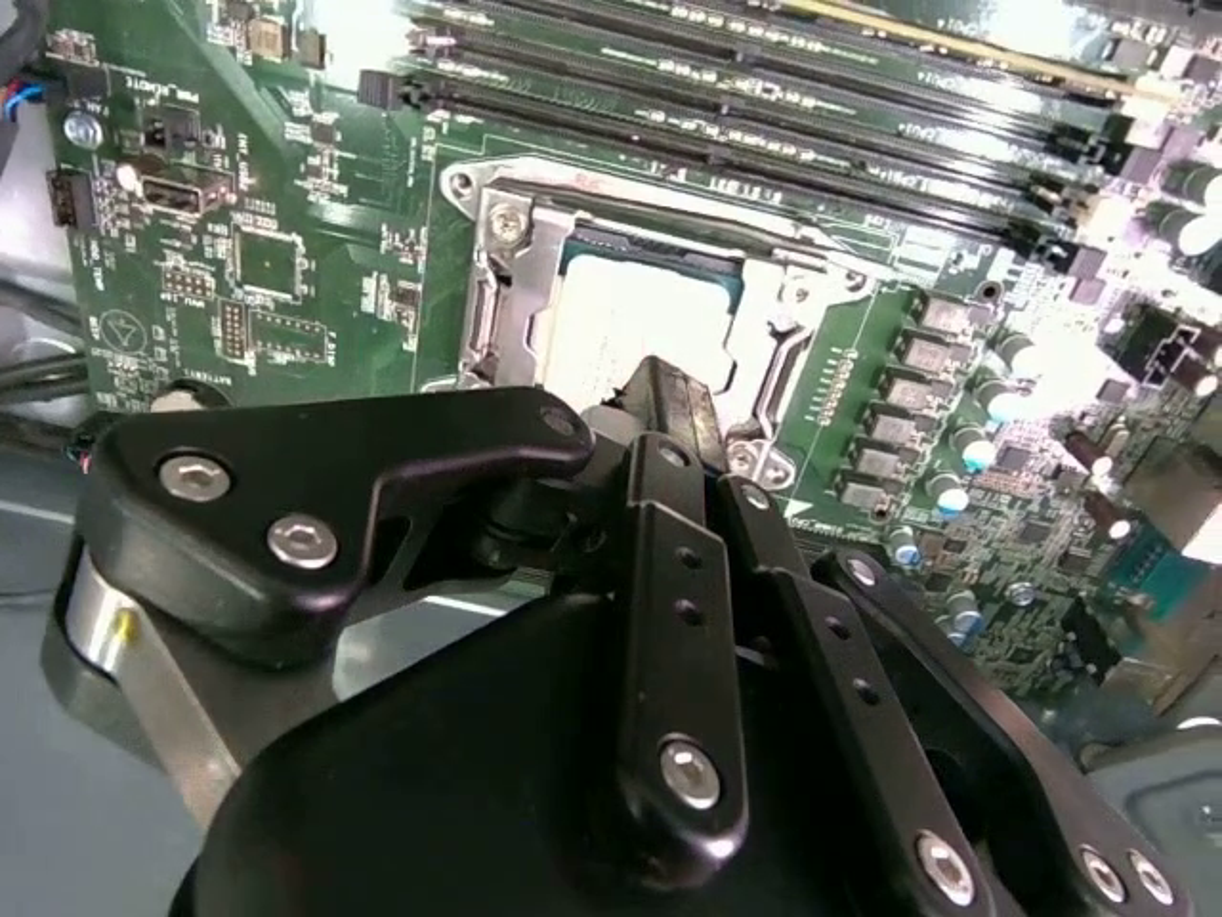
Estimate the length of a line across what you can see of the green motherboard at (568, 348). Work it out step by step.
Real size ≈ 28.0 cm
Edges: (90, 348), (1207, 348)
Size in pixels = 1207 - 90 = 1117 px
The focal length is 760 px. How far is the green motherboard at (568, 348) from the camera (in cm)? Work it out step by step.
Depth = focal length · real size / size in pixels = 760 · 28.0 / 1117 = 19.1 cm
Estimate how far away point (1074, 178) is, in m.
0.156
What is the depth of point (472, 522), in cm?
10.6
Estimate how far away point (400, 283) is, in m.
0.186
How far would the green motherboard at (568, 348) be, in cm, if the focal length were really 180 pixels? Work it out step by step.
Depth = focal length · real size / size in pixels = 180 · 28.0 / 1117 = 4.5 cm
